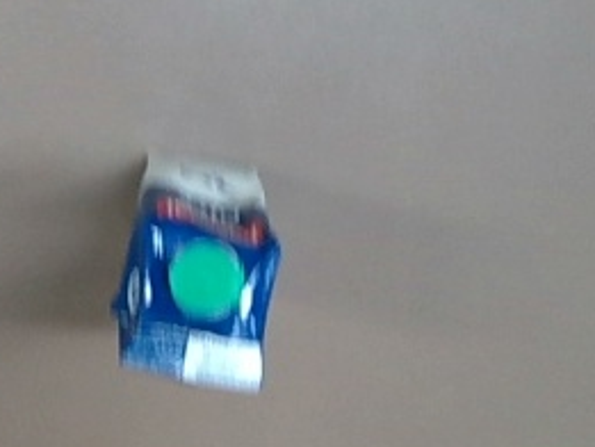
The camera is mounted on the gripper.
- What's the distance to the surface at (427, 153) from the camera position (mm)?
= 621
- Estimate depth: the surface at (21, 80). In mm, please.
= 568
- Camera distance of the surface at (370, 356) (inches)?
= 25.4
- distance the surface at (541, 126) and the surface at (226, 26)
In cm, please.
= 22.5
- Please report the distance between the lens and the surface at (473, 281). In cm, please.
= 64.5
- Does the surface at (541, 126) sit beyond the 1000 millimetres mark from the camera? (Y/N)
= N
